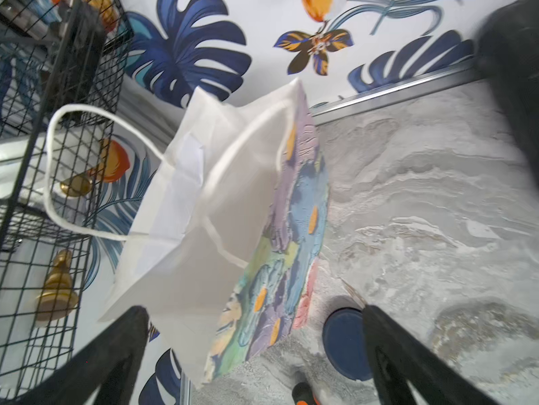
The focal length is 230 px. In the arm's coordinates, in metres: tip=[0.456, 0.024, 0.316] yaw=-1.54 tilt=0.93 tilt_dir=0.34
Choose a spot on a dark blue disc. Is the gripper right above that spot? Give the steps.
Dark blue disc: at (344, 342)
Going straight down, the gripper lands at: (328, 301)
Offset right in the picture ≈ 0.017 m
Offset up in the picture ≈ -0.049 m
Picture right, in the arm's axes = (cos(yaw), sin(yaw)) = (cos(-1.54), sin(-1.54)) = (0.031, -1.000)
Picture up, in the arm's axes = (-sin(yaw), cos(yaw)) = (1.000, 0.031)
Move = offset right * picture right + offset up * picture up = 0.017 * (0.031, -1.000) + (-0.049) * (1.000, 0.031) = (-0.048, -0.019) m
Target = tip + move = (0.456, 0.024) + (-0.048, -0.019) = (0.408, 0.005) m
Distance to move = sqrt((-0.048)^2 + (-0.019)^2) = 0.052 m
Lined up (within 0.02 m)? 0.052 >= 0.02, so no
